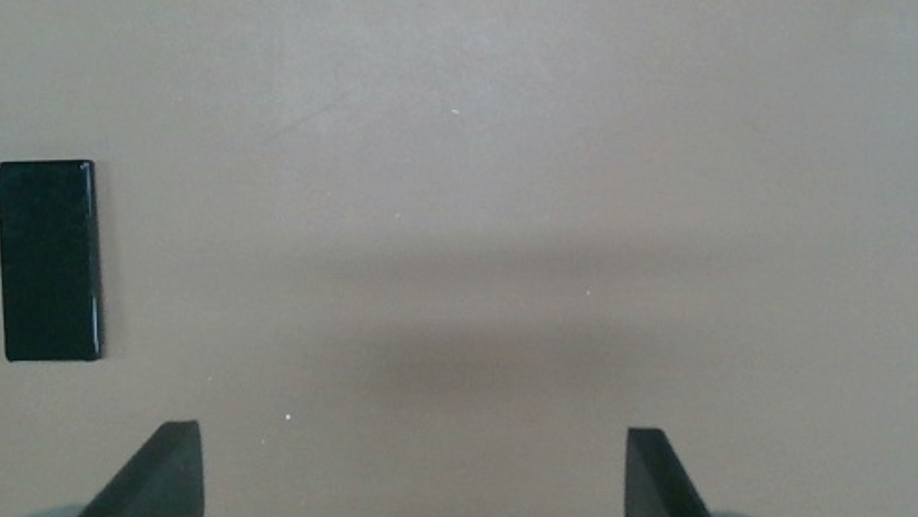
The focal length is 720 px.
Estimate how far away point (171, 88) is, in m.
0.55
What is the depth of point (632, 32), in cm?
56.0
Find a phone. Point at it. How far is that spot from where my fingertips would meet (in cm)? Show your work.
Where the fingertips would meet: pixel (421, 443), depth: about 16.4 cm
Phone: pixel (49, 257), depth: about 55.4 cm
Forward = object depth - fingertip depth = 55.4 - 16.4 = 39.0 cm
Right of the fingertips: about -31.5 cm
Down from the fingertips: about -0.1 cm
Total distance = sqrt(forward^2 + right^2 + down^2) = sqrt(39.0^2 + (-31.5)^2 + (-0.1)^2) = 50.1 cm
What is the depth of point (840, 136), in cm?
57.0
